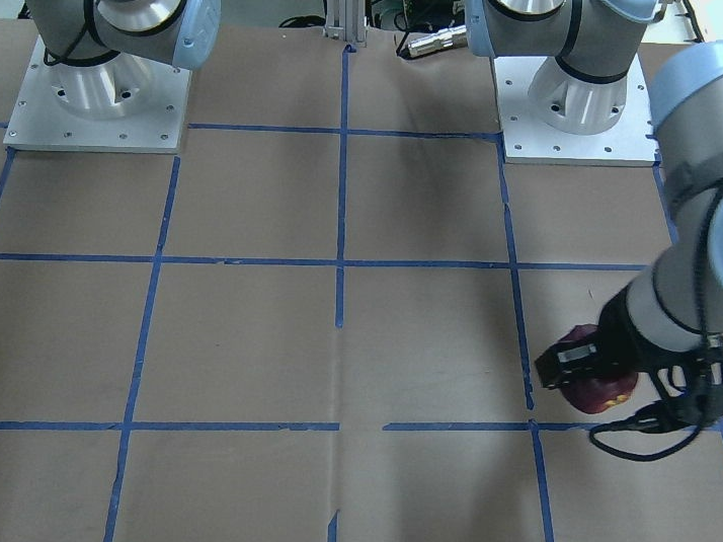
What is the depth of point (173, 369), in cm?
88.0
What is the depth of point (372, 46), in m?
1.185
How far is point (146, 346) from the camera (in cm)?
89.6
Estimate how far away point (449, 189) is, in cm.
104.6
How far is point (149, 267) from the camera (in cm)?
95.1
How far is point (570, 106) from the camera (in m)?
1.066
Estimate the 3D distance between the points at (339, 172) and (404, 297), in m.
0.232
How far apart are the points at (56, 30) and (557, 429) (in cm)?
83.7
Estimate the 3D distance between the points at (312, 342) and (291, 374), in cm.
5.0
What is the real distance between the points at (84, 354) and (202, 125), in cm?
40.8
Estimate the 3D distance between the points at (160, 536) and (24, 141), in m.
0.636
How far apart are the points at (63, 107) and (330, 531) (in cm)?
74.9
